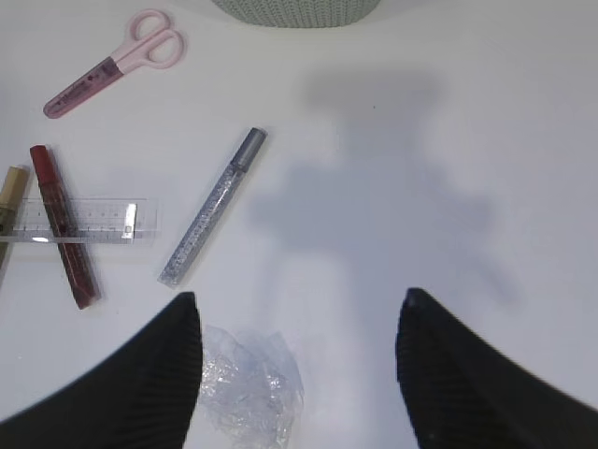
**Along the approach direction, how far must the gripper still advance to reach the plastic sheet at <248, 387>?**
Roughly 5.3 inches

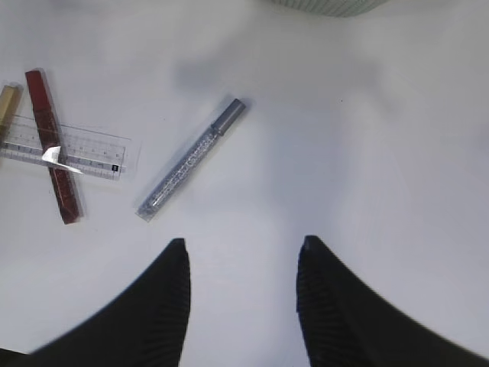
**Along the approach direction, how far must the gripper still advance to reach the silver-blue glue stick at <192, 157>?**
Roughly 7.5 inches

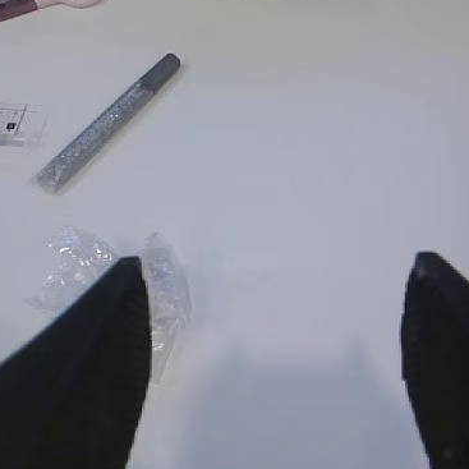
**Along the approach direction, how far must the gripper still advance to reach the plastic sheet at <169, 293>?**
Roughly 7.2 inches

